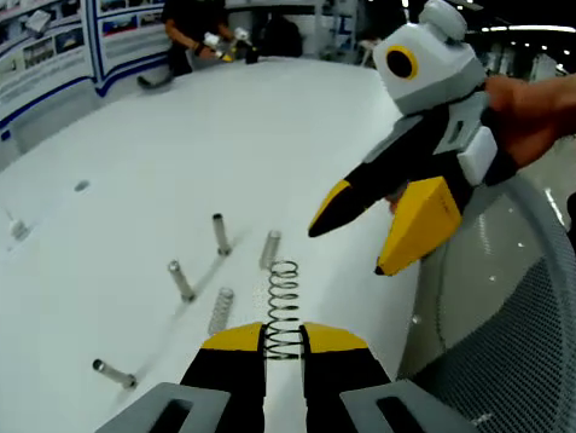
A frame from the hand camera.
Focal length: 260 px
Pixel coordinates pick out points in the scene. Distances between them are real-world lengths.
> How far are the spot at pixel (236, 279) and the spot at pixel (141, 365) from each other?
14.3 cm.
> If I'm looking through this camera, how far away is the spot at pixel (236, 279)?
27.7 cm.
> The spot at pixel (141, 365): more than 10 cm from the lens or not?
Yep.
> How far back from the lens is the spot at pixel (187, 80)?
103.3 cm.
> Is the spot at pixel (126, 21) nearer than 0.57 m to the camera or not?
Nope.
